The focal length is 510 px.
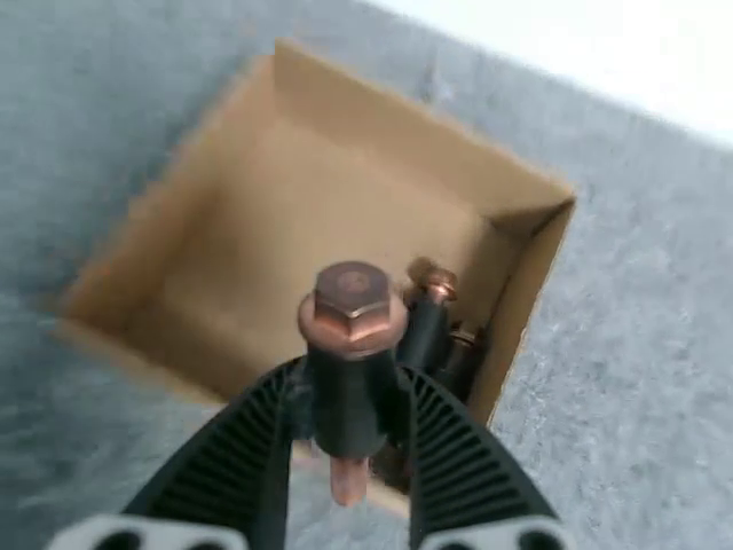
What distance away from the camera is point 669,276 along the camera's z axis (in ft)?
0.934

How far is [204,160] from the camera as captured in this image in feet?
0.752

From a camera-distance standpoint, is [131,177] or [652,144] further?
[652,144]

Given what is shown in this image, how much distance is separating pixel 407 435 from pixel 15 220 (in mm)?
234

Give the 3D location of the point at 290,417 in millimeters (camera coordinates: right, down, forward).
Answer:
(-19, 30, 107)

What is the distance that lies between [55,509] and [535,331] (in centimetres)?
22.5

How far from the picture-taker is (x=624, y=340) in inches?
10.49

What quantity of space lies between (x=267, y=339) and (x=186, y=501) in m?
0.159

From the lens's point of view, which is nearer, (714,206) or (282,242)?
(282,242)

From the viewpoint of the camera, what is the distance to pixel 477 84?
1.040 ft

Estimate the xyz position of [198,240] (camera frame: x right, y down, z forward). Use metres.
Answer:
(-0.088, -0.017, 0.251)

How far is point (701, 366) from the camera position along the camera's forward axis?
26.8 cm

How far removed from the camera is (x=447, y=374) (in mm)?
233

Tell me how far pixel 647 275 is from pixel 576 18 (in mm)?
148

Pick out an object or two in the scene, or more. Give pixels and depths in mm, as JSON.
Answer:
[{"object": "black sleeve", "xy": [343, 418], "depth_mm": 114}, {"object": "copper bolt", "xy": [353, 307], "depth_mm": 100}]

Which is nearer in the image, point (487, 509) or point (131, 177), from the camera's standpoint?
point (487, 509)

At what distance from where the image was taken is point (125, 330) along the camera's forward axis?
0.228m

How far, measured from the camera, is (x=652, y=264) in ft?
0.938
